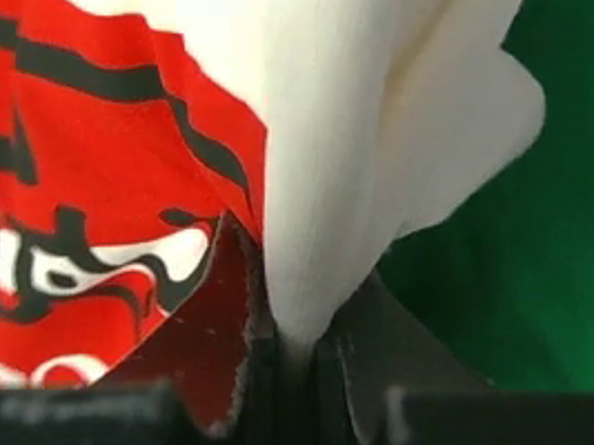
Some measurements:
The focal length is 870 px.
The spot at pixel (x=457, y=256) sits 5.7 inches from the camera.
The spot at pixel (x=290, y=281) and the spot at pixel (x=457, y=256) sit about 1.9 inches from each other.
The distance from the camera to the spot at pixel (x=359, y=234) is 4.0 inches.
The real-world distance between the spot at pixel (x=432, y=167) and the spot at pixel (x=250, y=301) is approximately 1.1 inches.
